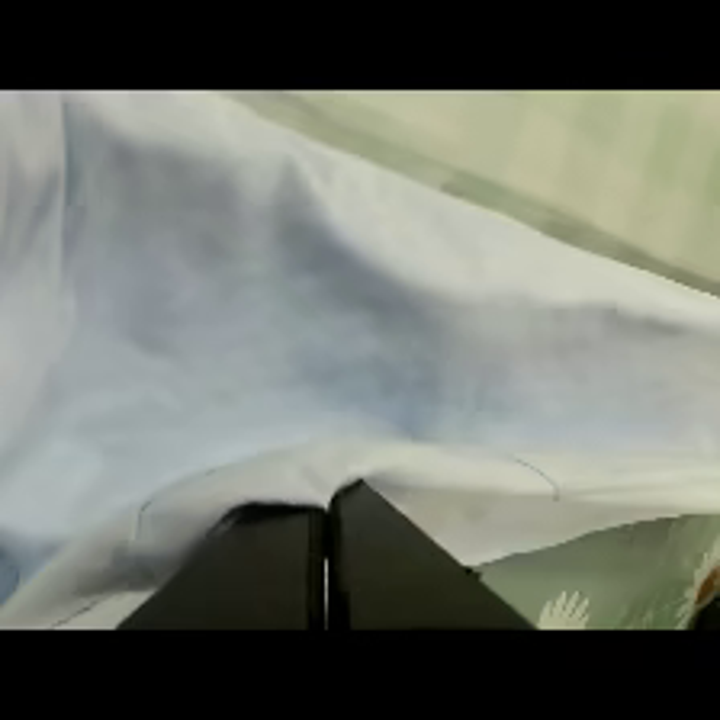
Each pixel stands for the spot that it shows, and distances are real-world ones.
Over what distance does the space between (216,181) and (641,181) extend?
0.275 meters

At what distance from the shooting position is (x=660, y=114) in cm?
41.4

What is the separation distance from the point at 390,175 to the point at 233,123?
0.076 metres

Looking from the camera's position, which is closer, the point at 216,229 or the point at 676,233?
the point at 216,229

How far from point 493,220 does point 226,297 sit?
14.0 cm

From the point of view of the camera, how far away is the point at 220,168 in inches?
9.69

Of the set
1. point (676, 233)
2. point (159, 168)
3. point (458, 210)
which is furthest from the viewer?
point (676, 233)

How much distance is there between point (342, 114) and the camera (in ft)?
0.906

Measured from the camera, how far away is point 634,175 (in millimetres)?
417

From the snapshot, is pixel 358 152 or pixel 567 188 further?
pixel 567 188

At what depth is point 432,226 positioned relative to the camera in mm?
321

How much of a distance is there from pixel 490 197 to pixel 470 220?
18 mm

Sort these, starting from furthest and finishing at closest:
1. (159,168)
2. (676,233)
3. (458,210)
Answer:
(676,233) > (458,210) > (159,168)

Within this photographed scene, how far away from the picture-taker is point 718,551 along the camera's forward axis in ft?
2.318

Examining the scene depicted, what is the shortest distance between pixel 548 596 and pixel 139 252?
1.265 ft

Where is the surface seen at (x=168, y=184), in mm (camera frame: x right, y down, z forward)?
(-52, -58, 239)

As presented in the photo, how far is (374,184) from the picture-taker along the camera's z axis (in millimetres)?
294

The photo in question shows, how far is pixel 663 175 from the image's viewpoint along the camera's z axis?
1.436 ft

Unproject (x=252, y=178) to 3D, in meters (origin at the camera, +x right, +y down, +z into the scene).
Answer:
(-0.027, -0.064, 0.255)

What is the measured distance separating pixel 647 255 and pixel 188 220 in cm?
31.1

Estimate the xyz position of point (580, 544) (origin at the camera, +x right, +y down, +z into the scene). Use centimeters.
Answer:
(16.5, 11.6, 51.9)

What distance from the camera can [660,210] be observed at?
17.63 inches

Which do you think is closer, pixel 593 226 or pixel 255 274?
pixel 255 274
